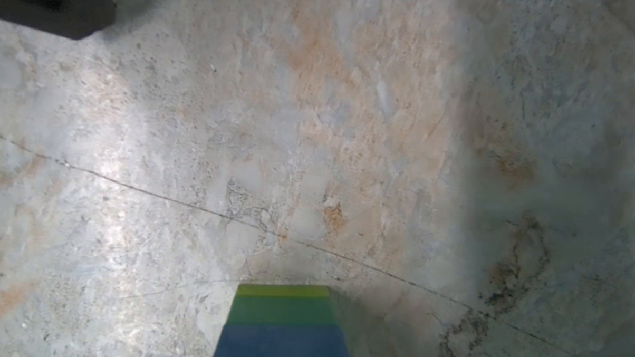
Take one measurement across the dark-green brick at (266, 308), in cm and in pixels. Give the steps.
Real span: about 3.1 cm
Edges: (230, 308), (332, 309)
Span in pixels = sqrt((332 - 230)^2 + (309 - 308)^2) = 102 px
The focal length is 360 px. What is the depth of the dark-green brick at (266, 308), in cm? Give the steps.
Distance = focal length * real span / span in pixels = 360 * 3.1 / 102 = 10.9 cm
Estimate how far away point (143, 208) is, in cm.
11.9
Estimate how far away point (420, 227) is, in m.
0.118
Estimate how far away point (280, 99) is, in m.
0.115
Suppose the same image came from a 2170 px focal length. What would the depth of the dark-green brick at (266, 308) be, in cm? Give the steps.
Distance = focal length * real span / span in pixels = 2170 * 3.1 / 102 = 66.0 cm
